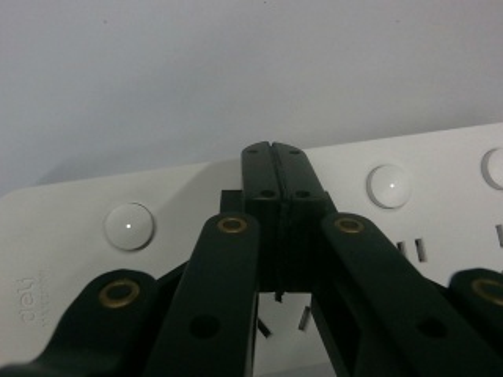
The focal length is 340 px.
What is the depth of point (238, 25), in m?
0.153
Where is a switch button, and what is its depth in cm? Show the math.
Location: (129, 226)
Opposite edges: (106, 226), (153, 226)
Apparent size = 153 - 106 = 47 px
Real size: about 1.4 cm
Depth = focal length * real size / apparent size = 340 * 1.4 / 47 = 10.1 cm
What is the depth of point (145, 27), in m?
0.150
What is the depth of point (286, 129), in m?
0.147
